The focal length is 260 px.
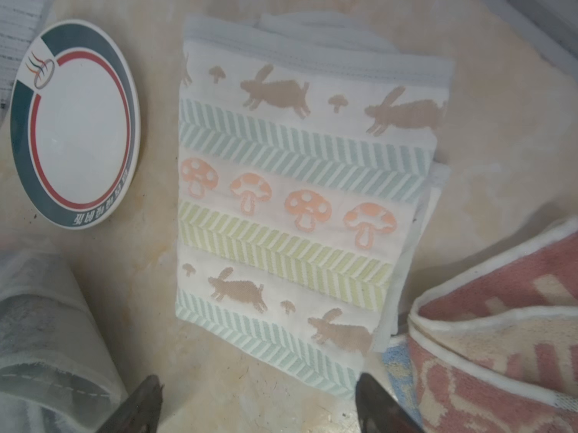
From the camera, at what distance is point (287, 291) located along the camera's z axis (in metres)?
0.17

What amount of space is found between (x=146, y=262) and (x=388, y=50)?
24.8cm

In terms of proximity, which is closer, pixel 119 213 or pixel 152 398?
pixel 152 398

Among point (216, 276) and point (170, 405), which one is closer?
point (216, 276)

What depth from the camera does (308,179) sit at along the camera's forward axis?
163mm

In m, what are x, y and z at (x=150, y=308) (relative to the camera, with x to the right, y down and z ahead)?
(-0.136, 0.084, 0.235)

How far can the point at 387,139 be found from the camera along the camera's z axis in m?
0.15

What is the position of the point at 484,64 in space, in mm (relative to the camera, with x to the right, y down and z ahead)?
(110, -81, 166)

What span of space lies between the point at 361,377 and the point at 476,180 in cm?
13.6

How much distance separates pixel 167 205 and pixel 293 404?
18.9 centimetres

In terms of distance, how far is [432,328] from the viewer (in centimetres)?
15.4

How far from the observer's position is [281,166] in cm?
16.7

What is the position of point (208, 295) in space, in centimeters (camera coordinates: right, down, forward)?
(-6.0, 5.5, 18.2)

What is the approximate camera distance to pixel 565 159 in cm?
15.9

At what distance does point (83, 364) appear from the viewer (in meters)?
0.19

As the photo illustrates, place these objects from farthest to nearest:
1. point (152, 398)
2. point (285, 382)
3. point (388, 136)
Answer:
point (285, 382)
point (388, 136)
point (152, 398)

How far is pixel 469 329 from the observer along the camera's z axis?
0.15m

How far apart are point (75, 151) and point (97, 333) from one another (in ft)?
0.55

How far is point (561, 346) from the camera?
14.9 centimetres

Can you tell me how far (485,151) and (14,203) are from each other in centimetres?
46.7

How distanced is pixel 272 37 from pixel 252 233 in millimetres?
114

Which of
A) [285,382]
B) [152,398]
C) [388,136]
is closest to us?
[152,398]

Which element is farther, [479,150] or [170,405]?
[170,405]
